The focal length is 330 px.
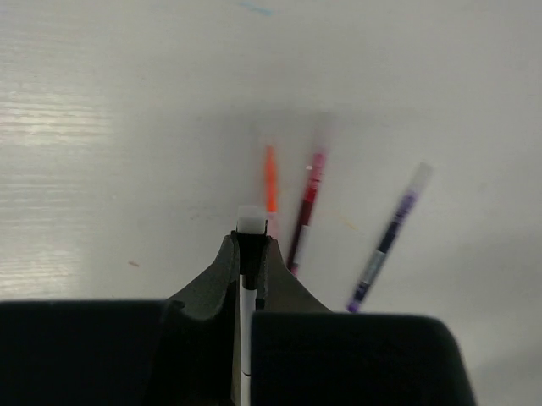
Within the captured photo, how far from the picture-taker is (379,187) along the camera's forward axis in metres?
0.281

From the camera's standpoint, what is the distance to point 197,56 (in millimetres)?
208

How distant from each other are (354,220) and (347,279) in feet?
0.173

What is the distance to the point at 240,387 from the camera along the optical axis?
8.7 centimetres

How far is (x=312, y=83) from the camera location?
0.241 meters

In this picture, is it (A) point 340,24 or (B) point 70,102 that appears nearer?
(B) point 70,102

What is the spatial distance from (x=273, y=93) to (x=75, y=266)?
171 mm

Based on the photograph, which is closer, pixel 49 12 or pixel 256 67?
pixel 49 12

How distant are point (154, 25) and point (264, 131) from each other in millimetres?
93

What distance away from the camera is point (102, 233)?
0.678 feet

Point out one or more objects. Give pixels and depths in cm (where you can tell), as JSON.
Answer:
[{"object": "orange pen", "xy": [270, 177], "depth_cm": 24.2}, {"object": "purple pen", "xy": [387, 236], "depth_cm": 29.5}, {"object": "white-black pen", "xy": [246, 326]}]

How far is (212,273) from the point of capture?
0.324ft

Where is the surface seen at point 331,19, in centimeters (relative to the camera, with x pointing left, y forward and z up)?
(-4.5, 23.7, 13.4)

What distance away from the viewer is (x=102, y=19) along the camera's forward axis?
0.186 m

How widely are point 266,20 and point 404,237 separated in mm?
214

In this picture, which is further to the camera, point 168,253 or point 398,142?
point 398,142

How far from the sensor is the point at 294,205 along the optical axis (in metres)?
0.253

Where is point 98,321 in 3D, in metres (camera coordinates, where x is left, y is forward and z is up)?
(0.017, 0.033, -0.012)
